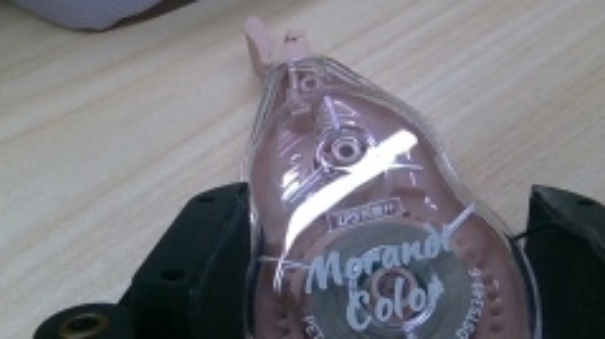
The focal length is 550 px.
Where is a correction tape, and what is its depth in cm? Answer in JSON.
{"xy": [393, 307], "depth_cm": 7.9}
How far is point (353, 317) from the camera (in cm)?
7.8
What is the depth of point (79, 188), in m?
0.120
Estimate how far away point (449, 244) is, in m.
0.085
